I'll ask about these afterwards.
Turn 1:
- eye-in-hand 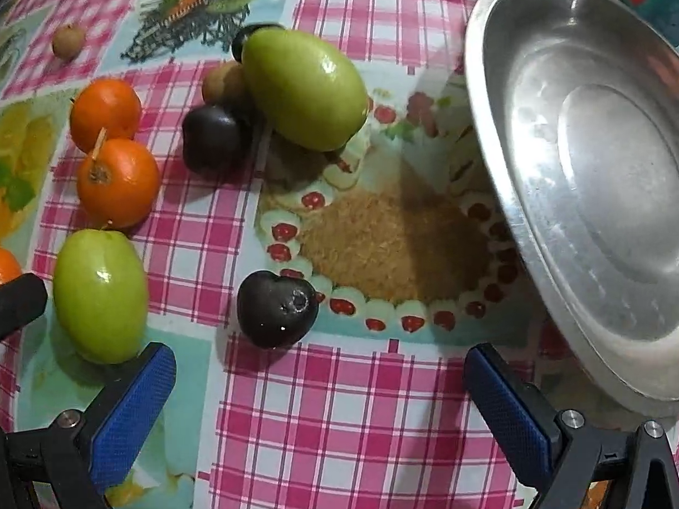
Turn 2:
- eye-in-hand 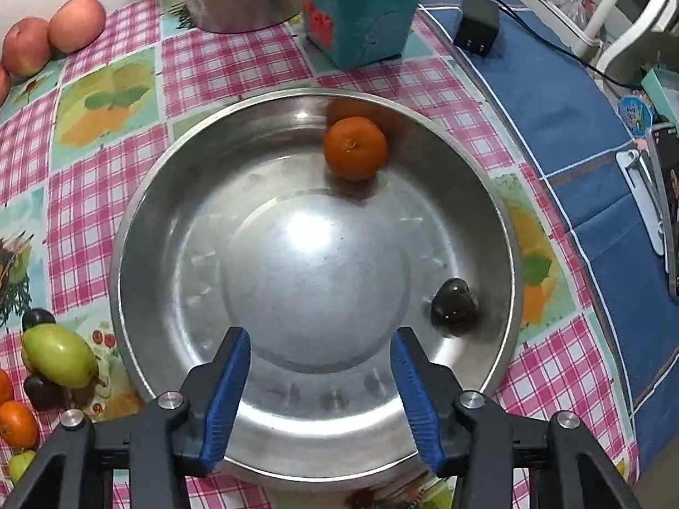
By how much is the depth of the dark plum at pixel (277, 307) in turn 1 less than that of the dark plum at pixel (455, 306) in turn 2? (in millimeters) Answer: 74 mm
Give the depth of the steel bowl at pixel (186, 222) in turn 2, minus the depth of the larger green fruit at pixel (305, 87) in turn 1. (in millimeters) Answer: 106 mm
